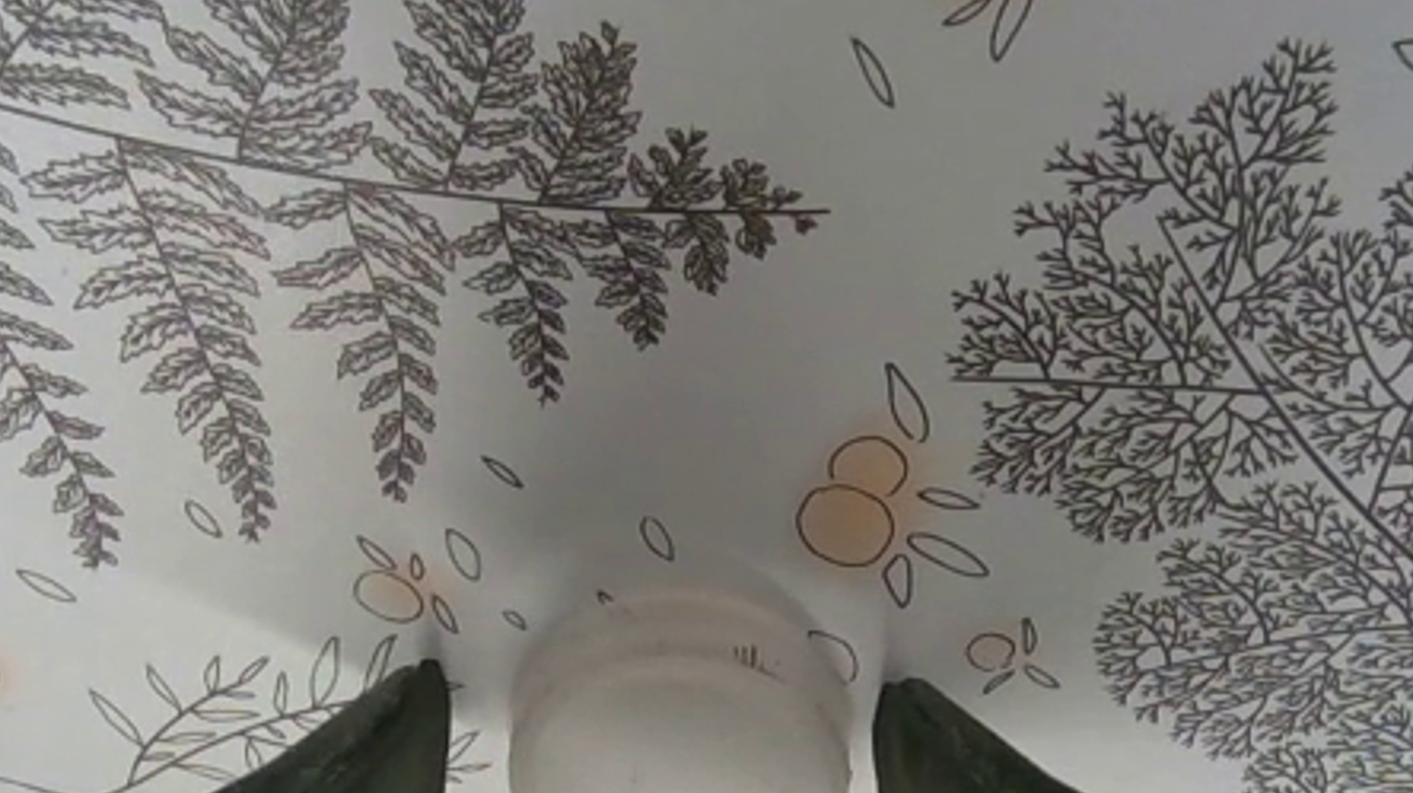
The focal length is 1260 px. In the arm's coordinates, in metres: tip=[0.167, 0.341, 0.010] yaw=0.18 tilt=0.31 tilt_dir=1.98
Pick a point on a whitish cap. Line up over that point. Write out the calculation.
Whitish cap: at (685, 746)
Where the gripper would land: (656, 697)
Error right in the image ≈ 0.003 m
Error up in the image ≈ 0.002 m
Image right, in the arm's axes = (cos(yaw), sin(yaw)) = (cos(0.18), sin(0.18)) = (0.984, 0.179)
Image up, in the arm's axes = (-sin(yaw), cos(yaw)) = (-0.179, 0.984)
Move = error right * image right + error up * image up = 0.003 * (0.984, 0.179) + 0.002 * (-0.179, 0.984) = (0.003, 0.003) m
New position = tip + move = (0.167, 0.341) + (0.003, 0.003) = (0.170, 0.344) m
Distance to move = sqrt(0.003^2 + 0.003^2) = 0.004 m
Lined up to begin with (within 0.02 m)? 0.004 < 0.02, so yes
